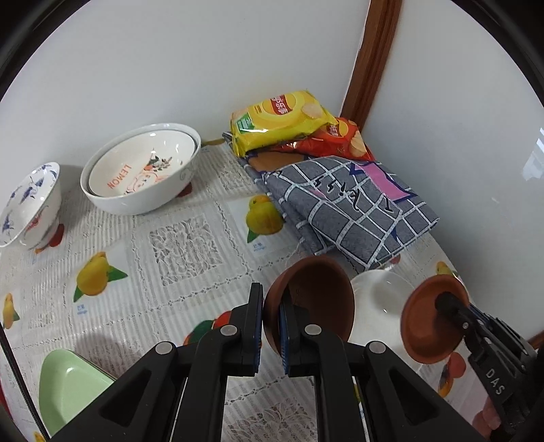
Check which of the spot at pixel (305, 310) and the spot at pixel (387, 277) is farther from the camera.
spot at pixel (387, 277)
Estimate the distance between the camera and the spot at pixel (324, 241). Answer in inches. Roughly is fine. Leave out the unit.
10
depth of the spot at pixel (256, 352)
Answer in inches. Roughly is fine. Leave out the unit.
3
How much distance separates the camera from the spot at pixel (279, 255)? Answer in inches. Roughly is fine. Leave out the unit.
10
Guess how far the spot at pixel (238, 387) is from the lens. Answer in inches. Roughly is fine. Leave out the unit.
6
